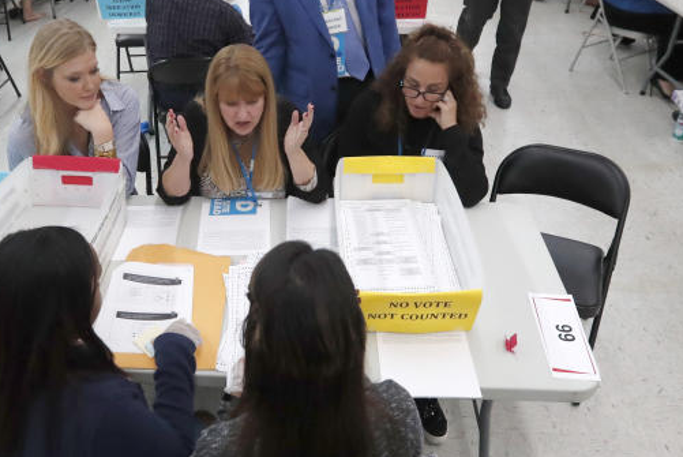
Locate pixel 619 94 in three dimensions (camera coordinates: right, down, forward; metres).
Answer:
(1.86, -0.93, 4.60)

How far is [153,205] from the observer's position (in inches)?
77.8

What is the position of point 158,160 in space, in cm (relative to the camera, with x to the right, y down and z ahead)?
(-84, -31, 274)

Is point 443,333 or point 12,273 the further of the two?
point 443,333

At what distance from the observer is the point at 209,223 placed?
1.90 m

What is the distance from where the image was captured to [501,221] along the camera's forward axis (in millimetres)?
2025

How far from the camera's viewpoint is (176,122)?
74.2 inches

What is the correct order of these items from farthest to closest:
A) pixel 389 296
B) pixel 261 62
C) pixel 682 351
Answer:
pixel 682 351
pixel 261 62
pixel 389 296

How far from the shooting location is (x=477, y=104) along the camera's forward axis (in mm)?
2170

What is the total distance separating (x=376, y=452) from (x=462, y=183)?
109 cm

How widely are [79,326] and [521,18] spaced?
3617mm

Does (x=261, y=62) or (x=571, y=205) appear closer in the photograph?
(x=261, y=62)

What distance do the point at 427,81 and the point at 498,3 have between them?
257cm

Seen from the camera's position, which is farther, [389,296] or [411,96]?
[411,96]

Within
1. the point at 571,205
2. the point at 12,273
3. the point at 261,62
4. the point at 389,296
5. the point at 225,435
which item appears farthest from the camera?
the point at 571,205

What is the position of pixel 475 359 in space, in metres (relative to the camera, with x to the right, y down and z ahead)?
(0.30, 0.30, 1.55)

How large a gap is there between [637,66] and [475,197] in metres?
3.60

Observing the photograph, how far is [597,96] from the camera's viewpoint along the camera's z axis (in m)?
4.56

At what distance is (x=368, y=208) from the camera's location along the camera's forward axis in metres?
1.87

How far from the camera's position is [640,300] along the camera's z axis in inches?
114

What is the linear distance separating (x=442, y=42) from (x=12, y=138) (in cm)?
151

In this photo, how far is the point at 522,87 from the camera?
181 inches

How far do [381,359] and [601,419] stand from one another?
125 cm
